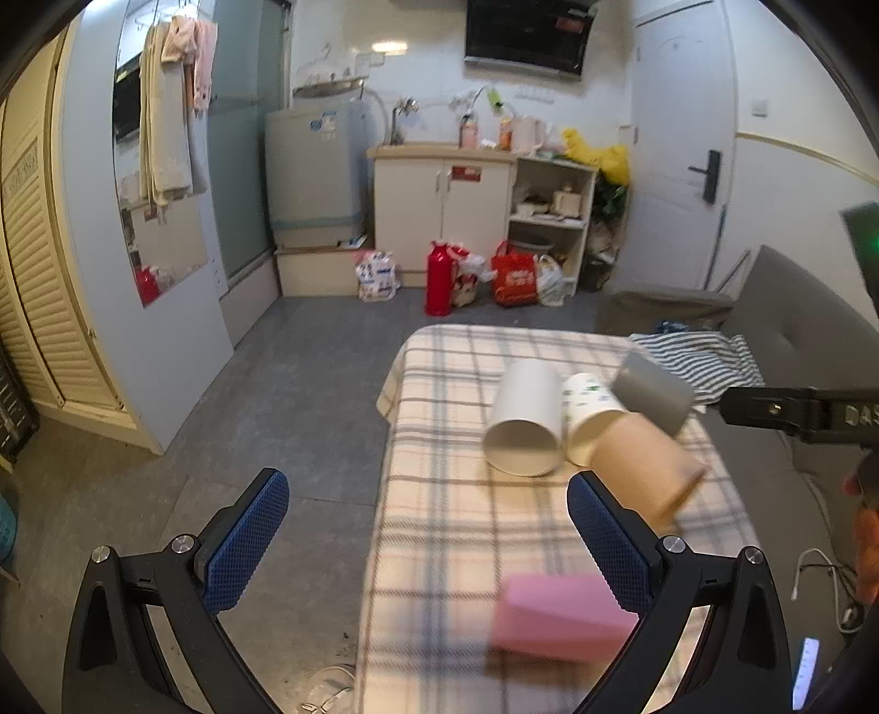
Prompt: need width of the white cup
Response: approx. 2.6 in

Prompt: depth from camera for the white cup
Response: approx. 10.2 in

